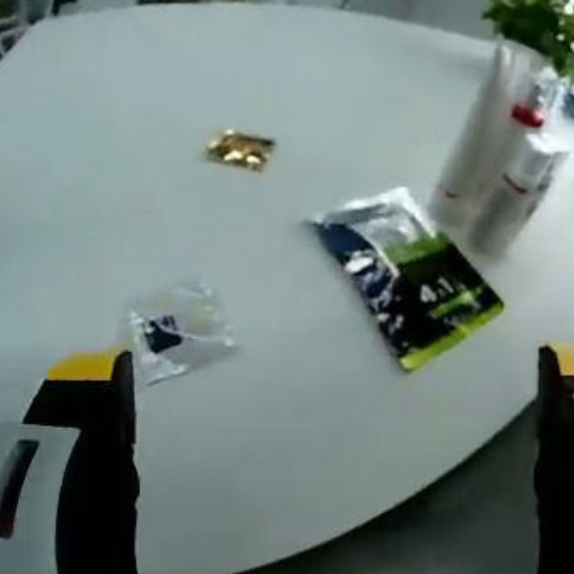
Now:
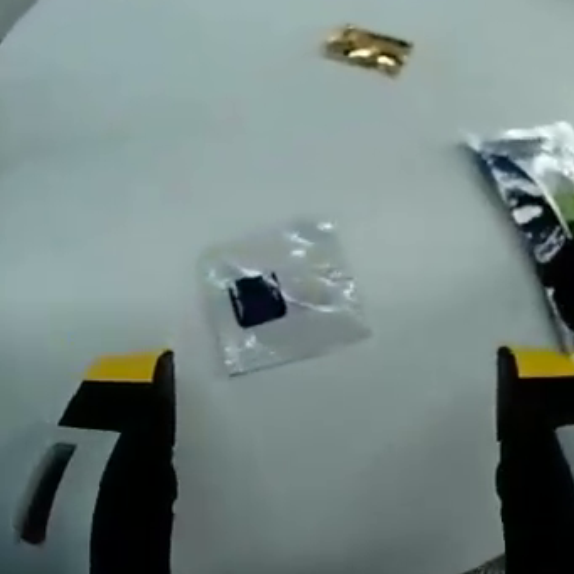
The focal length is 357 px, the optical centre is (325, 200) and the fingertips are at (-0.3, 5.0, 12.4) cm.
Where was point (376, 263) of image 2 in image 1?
[243, 311]
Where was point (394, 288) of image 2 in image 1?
[257, 328]
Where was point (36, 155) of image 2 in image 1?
out of view
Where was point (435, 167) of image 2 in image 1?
[287, 241]
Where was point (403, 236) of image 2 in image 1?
[261, 289]
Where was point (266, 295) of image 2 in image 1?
[169, 330]
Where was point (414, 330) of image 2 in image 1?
[273, 352]
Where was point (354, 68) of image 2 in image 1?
[228, 167]
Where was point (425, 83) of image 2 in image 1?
[284, 174]
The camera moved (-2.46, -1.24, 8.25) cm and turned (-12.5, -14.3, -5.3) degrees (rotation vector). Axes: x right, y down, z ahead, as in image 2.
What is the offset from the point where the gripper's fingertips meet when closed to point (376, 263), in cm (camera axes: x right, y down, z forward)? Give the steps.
Match in image 1: (243, 311)
Lens distortion: too large to triangulate
Depth ≈ 16.7 cm
Right of the camera = (x - centre x) * depth / focal length = (376 - 325) * 16.7 / 357 = 2.4 cm
Down from the camera = (y - centre y) * depth / focal length = (263 - 200) * 16.7 / 357 = 2.9 cm
Offset = (right, down, depth) - fingertips = (2.4, 2.9, 16.7) - (-0.3, 5.0, 12.4) = (2.7, -2.1, 4.3) cm
Would closing now pinch that exact spot? no
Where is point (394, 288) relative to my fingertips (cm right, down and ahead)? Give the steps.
Match in image 1: (257, 328)
Lens distortion: too large to triangulate
Depth ≈ 16.0 cm
Right of the camera ≈ 3.2 cm
Down from the camera ≈ 4.1 cm
Offset = (right, down, depth) - fingertips = (3.2, 4.1, 16.0) - (-0.3, 5.0, 12.4) = (3.5, -0.9, 3.6) cm
Would closing now pinch that exact spot? no
